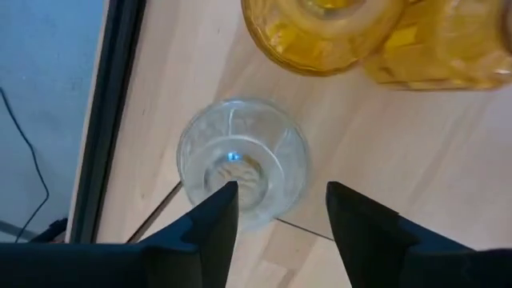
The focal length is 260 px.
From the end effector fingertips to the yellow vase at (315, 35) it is 62 millimetres.
